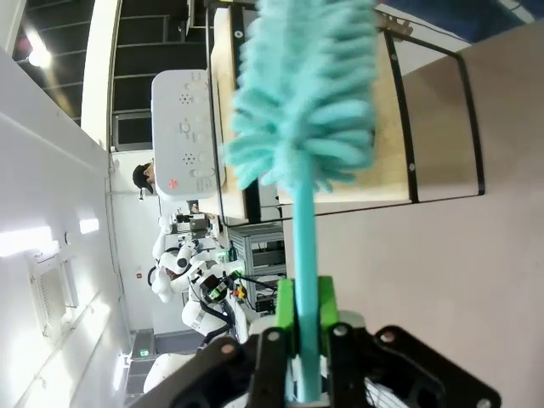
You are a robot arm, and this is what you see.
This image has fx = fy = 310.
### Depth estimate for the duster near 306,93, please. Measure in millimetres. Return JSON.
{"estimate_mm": 121}

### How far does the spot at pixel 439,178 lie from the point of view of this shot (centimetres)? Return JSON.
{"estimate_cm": 43.2}

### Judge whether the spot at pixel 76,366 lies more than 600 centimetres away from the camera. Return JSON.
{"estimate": false}

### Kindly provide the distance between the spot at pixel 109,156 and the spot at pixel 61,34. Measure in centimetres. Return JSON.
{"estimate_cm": 237.6}

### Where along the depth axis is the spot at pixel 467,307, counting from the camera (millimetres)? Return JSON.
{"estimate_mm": 384}

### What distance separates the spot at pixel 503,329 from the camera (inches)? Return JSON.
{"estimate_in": 12.3}

